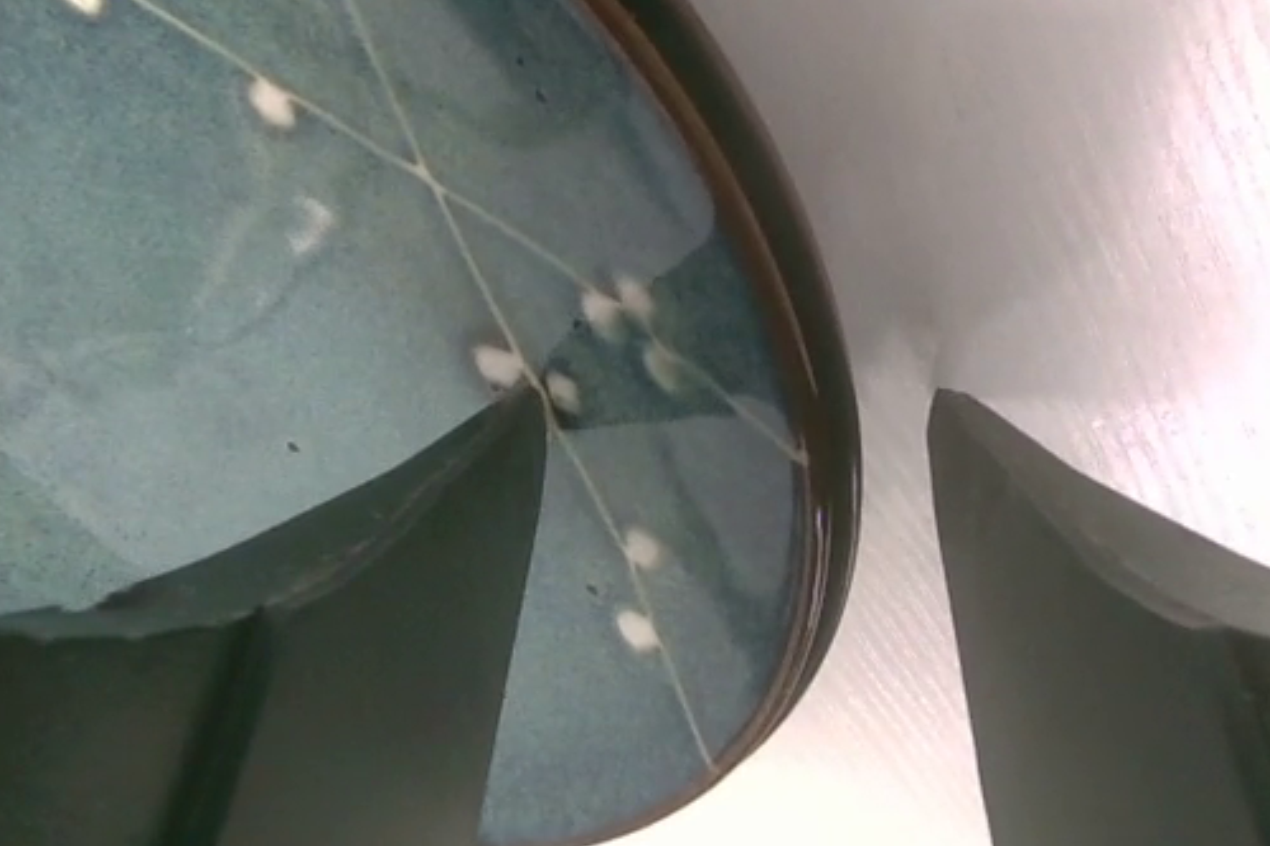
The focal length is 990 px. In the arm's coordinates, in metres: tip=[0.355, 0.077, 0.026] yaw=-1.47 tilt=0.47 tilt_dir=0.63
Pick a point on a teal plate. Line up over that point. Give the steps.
Teal plate: pixel (334, 133)
Spot straight below the gripper: (731, 427)
Gap right in the image ≈ -0.052 m
Gap up in the image ≈ 0.044 m
Image right, in the arm's axes = (cos(yaw), sin(yaw)) = (cos(-1.47), sin(-1.47)) = (0.101, -0.995)
Image up, in the arm's axes = (-sin(yaw), cos(yaw)) = (0.995, 0.101)
Move = gap right * image right + gap up * image up = -0.052 * (0.101, -0.995) + 0.044 * (0.995, 0.101) = (0.039, 0.056) m
New position = tip + move = (0.355, 0.077) + (0.039, 0.056) = (0.394, 0.133) m
Distance to move = sqrt(0.039^2 + 0.056^2) = 0.068 m
Already lined up (within 0.02 m)? 0.068 >= 0.02, so no
